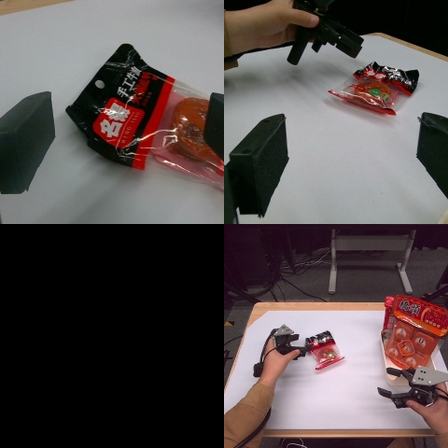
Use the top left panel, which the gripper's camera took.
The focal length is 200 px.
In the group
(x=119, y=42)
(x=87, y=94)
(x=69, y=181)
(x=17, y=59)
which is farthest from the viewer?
(x=119, y=42)

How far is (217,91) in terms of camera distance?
211 millimetres

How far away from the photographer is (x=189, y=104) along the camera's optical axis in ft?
0.545

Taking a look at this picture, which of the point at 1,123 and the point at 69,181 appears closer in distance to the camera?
the point at 1,123

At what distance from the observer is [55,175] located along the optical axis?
13.5 cm

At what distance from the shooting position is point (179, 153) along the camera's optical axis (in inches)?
5.62

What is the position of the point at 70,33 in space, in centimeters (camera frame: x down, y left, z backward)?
(-9.3, 4.9, -23.8)

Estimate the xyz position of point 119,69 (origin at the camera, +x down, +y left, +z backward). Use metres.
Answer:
(-0.039, -0.007, -0.187)

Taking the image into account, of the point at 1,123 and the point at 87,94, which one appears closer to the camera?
the point at 1,123

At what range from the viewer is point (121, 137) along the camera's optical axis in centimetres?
14.7

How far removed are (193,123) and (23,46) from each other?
18.2 cm

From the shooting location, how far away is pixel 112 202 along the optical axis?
130 mm

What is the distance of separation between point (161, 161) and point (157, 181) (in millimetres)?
14

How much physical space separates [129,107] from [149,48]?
0.354 ft

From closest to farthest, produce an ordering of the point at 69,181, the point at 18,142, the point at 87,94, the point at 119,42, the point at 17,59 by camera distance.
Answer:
the point at 18,142 < the point at 69,181 < the point at 87,94 < the point at 17,59 < the point at 119,42

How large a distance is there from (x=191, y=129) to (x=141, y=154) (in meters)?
0.044

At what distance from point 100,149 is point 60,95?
6.9 cm

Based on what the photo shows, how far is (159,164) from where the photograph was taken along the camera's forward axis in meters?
0.145

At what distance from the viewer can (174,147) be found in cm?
14.3

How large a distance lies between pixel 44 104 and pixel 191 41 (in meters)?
0.238

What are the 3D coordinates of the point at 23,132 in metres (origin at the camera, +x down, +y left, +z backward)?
(0.007, 0.031, -0.072)

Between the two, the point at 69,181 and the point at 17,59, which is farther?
the point at 17,59

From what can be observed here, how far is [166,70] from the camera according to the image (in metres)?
0.220
